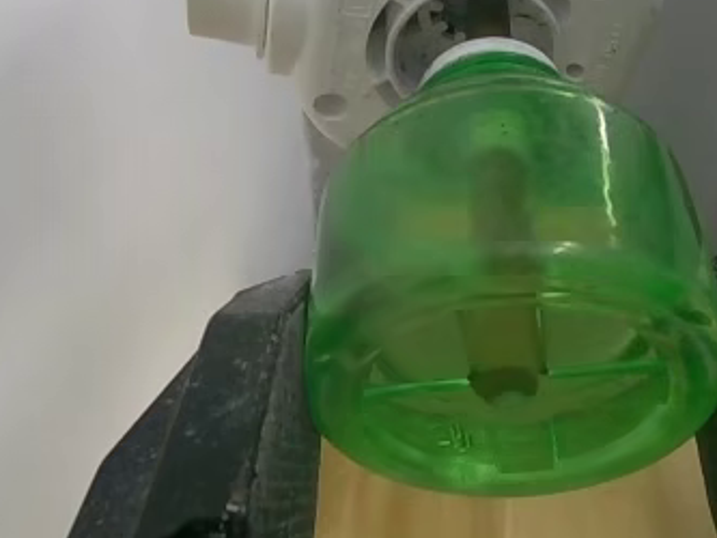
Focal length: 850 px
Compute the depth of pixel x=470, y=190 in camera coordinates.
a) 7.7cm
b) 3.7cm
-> a
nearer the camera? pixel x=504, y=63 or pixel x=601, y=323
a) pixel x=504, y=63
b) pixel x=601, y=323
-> b
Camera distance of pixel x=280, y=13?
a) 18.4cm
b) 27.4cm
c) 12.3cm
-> c
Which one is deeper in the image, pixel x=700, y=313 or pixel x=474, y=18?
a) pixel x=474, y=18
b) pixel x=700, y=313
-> a
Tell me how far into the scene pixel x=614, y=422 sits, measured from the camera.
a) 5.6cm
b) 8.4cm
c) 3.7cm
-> b
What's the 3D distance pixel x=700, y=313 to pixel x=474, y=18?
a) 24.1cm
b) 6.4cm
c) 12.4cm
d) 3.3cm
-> b
